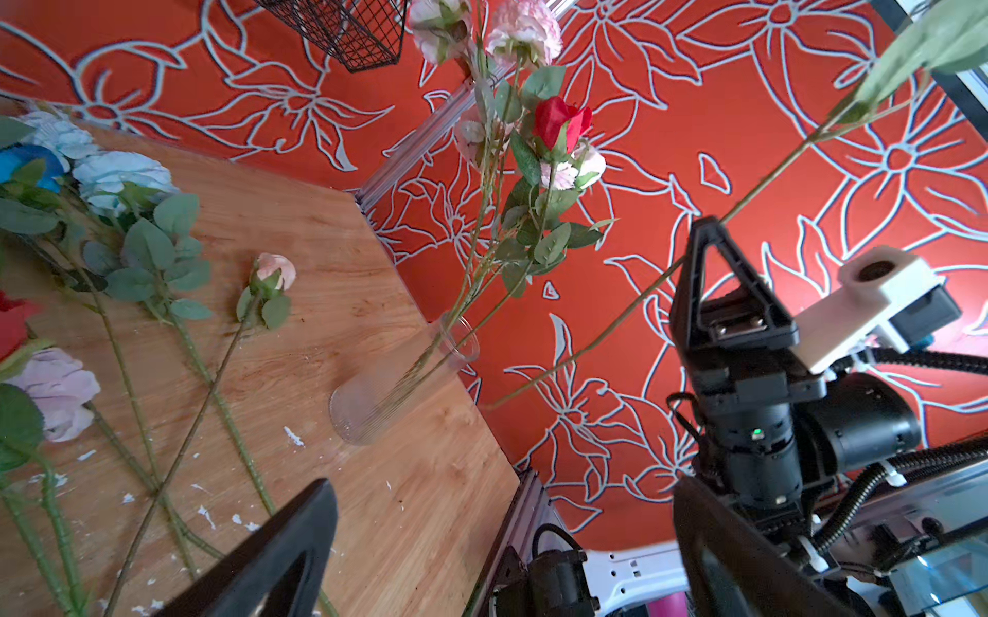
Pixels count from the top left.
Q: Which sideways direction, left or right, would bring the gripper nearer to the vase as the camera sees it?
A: left
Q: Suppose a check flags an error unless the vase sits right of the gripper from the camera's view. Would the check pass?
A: no
